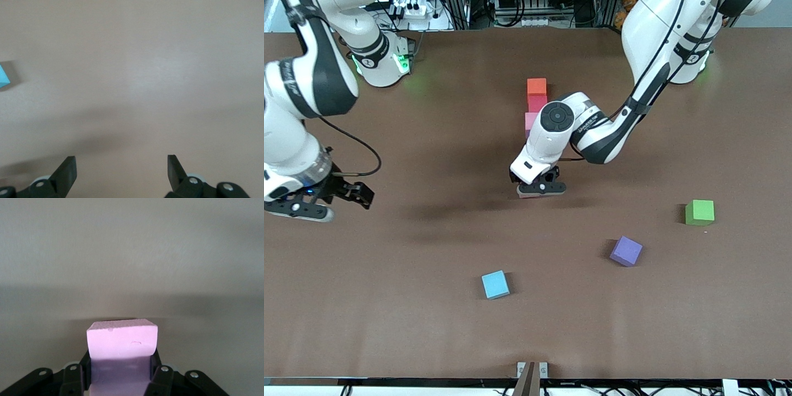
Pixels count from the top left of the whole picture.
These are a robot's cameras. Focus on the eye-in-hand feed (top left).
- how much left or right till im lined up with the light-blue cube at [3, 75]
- left by 0.32 meters
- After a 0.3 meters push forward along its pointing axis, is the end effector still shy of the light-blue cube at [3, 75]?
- no
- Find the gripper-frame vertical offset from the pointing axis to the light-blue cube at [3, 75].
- up by 0.09 meters
